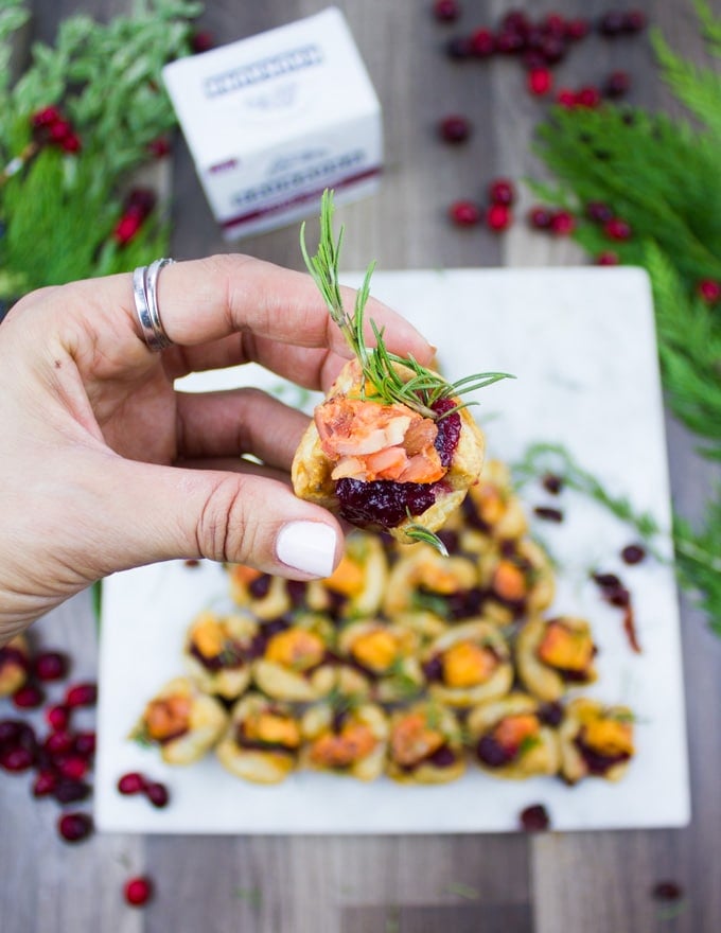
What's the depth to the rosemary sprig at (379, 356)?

10.7 in

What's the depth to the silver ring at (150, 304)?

12.1 in

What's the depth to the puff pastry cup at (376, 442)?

10.7 in

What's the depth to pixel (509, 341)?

16.5 in

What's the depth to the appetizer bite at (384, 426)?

10.7 in

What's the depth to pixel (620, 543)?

16.2 in

